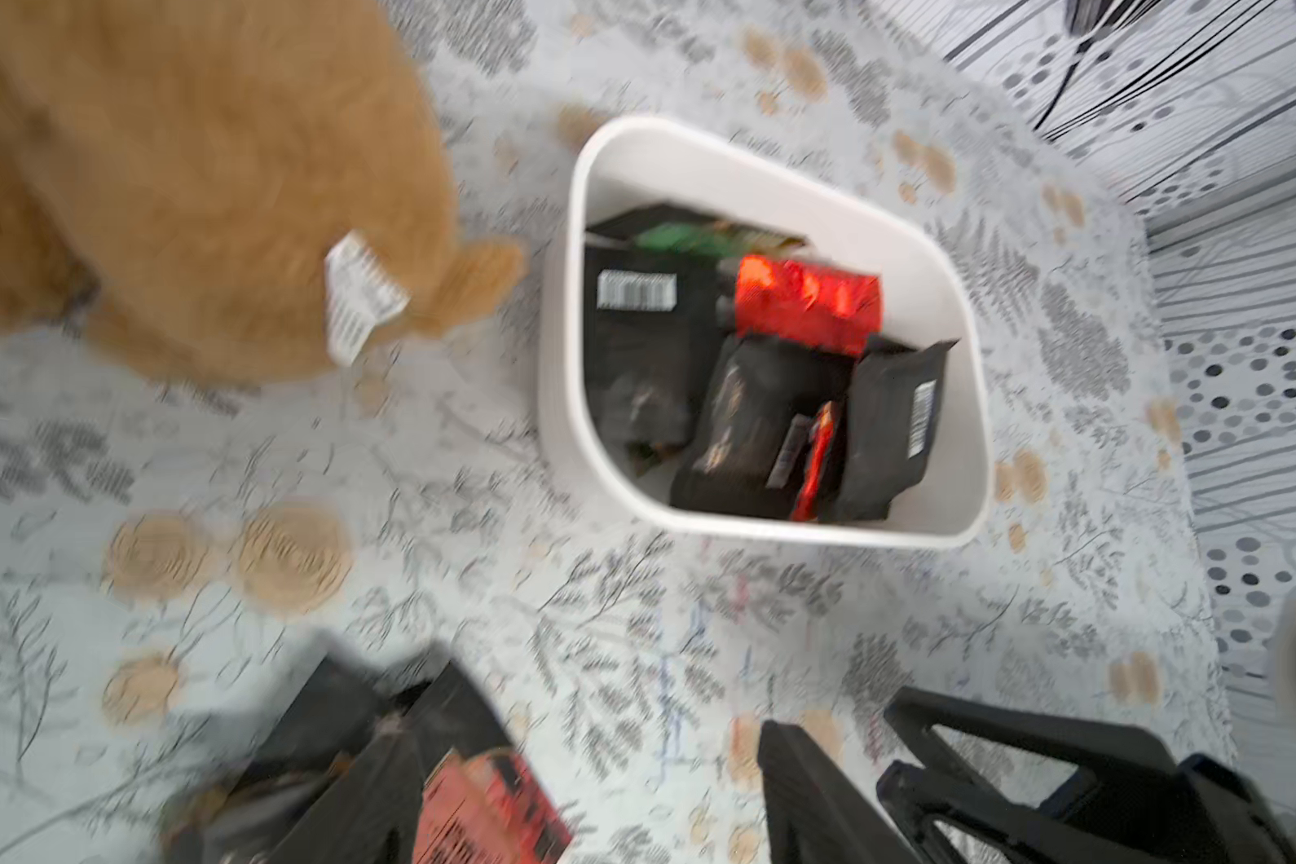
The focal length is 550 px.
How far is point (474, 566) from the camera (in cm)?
22.9
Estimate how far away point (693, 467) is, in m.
0.244
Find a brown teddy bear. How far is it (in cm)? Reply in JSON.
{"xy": [155, 118], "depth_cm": 10.4}
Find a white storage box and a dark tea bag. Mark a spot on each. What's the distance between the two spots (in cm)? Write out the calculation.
White storage box: at (649, 159), depth ≈ 24.2 cm
Dark tea bag: at (899, 380), depth ≈ 26.1 cm
Gap across the image ≈ 15.0 cm
Depth gap = 26.1 - 24.2 = 1.9 cm
Distance = √(gap across the image² + depth gap²) = √(15.0² + 1.9²) = 15.1 cm
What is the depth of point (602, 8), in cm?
31.8
